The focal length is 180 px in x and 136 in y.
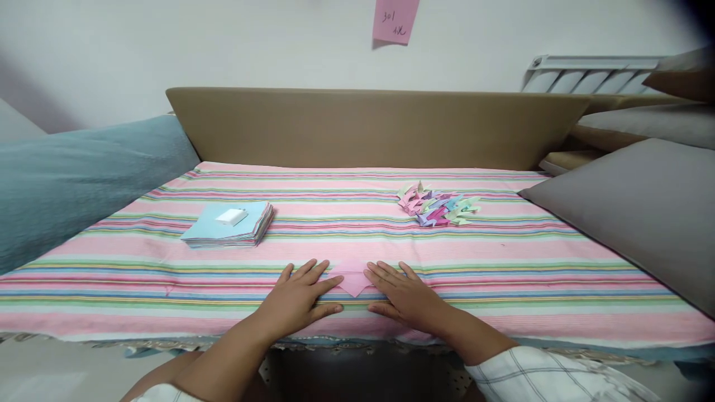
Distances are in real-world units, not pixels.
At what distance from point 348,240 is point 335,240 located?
0.029 m

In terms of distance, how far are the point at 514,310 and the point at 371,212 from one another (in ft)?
1.173

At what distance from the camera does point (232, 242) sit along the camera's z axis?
1.271ft

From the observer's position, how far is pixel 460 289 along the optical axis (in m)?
0.322

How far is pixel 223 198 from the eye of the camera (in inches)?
21.78

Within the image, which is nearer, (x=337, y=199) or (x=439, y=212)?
(x=439, y=212)

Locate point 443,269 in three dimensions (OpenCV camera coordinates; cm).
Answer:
(18.6, 18.0, 35.9)

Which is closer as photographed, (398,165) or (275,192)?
(275,192)

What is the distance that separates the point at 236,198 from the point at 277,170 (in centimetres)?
23.0

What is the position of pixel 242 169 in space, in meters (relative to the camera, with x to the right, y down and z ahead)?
(-0.444, -0.177, 0.735)

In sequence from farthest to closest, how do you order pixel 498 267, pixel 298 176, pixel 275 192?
pixel 298 176
pixel 275 192
pixel 498 267

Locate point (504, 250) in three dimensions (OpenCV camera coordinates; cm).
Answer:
(33.2, 13.9, 38.5)

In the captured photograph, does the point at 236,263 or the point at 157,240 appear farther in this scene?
the point at 157,240

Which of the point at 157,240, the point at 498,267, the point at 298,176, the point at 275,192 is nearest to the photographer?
the point at 498,267

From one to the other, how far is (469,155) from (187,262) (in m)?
1.006

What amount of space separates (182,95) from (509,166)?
1342 mm

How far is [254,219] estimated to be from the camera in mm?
405

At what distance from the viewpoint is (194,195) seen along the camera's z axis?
568 millimetres

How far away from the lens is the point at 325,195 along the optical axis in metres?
0.575

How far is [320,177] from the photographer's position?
26.62 inches

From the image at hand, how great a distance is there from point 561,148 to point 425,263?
943 millimetres

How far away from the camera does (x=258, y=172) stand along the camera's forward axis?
71.1cm

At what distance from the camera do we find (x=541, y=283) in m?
0.331
